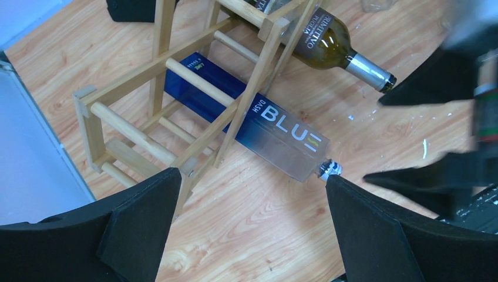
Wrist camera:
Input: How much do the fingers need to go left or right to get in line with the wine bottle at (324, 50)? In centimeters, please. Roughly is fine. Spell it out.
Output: Right: nine centimetres.
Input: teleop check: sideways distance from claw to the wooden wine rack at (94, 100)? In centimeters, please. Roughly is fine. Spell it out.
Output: Left: fifteen centimetres.
